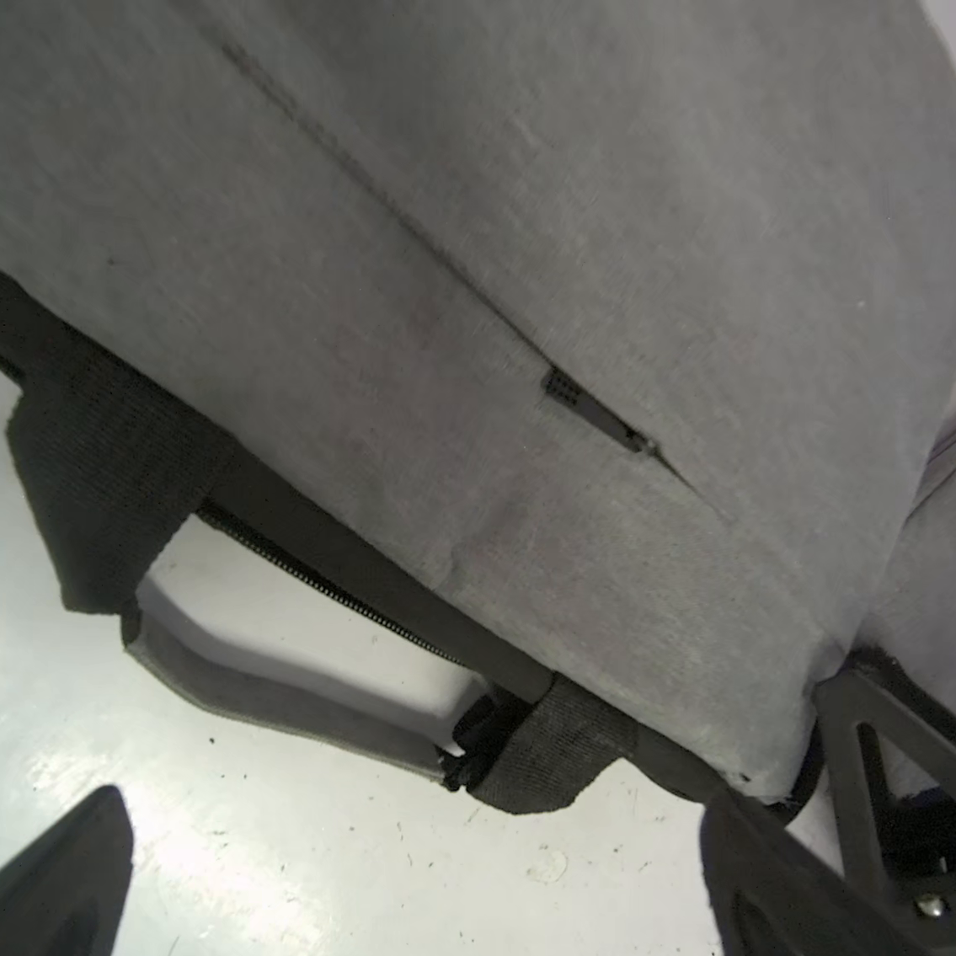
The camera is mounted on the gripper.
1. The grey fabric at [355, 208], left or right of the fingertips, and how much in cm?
1.7 left
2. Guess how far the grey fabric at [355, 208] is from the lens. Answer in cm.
13.0
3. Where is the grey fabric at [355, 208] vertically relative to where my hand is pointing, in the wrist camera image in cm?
8.5 up
